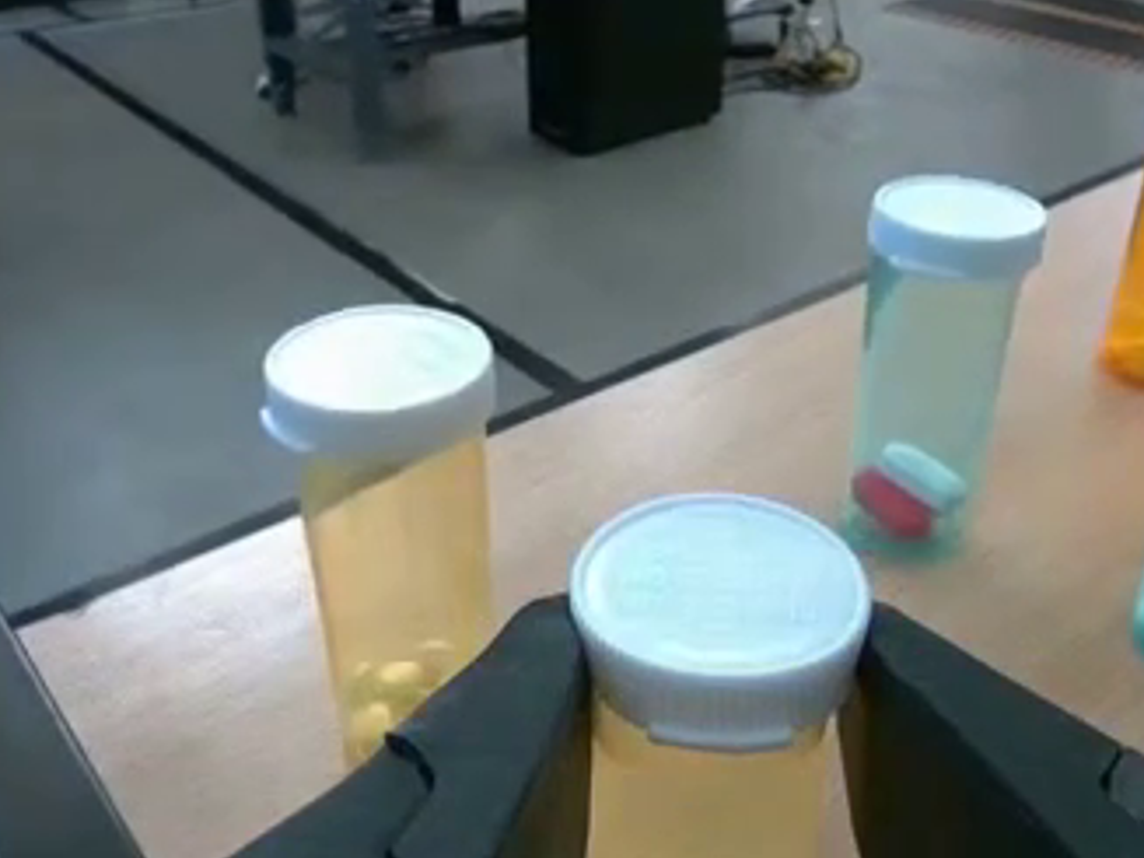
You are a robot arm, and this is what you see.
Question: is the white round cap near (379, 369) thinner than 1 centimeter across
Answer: nope

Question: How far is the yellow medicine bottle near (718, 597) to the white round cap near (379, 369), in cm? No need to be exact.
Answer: 5

